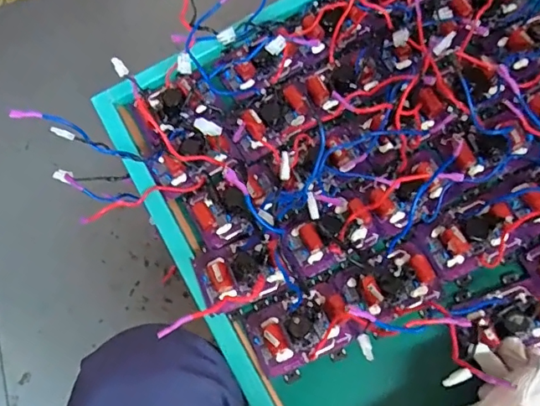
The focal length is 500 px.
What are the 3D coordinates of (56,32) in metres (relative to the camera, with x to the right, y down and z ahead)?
(-0.504, -0.402, 1.186)

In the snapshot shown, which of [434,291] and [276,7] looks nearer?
[434,291]

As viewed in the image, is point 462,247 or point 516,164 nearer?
point 462,247

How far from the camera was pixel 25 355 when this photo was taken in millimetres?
977

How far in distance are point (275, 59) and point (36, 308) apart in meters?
0.726

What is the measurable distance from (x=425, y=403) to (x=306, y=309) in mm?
142

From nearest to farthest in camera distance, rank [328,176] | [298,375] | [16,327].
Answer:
1. [298,375]
2. [328,176]
3. [16,327]

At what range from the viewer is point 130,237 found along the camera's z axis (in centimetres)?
102.6

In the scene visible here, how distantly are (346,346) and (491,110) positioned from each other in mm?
310

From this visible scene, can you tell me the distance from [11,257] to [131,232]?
0.257 metres

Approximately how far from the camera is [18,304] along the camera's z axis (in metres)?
1.003

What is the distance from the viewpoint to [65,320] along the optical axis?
997 millimetres

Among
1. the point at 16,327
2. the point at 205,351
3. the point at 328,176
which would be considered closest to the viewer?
the point at 205,351

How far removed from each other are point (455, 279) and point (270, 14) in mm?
380

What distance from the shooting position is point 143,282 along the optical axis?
1.023 meters

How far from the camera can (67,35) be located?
1.175 metres

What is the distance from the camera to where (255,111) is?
0.562 m

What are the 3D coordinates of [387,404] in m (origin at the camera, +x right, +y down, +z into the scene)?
(0.114, 0.195, 0.488)

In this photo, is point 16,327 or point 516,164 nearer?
point 516,164

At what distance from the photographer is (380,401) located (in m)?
0.490

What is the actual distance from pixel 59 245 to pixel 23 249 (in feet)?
0.273

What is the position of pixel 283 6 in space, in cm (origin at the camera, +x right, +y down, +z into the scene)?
(1.7, -24.4, 62.4)

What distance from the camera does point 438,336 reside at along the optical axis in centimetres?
48.6
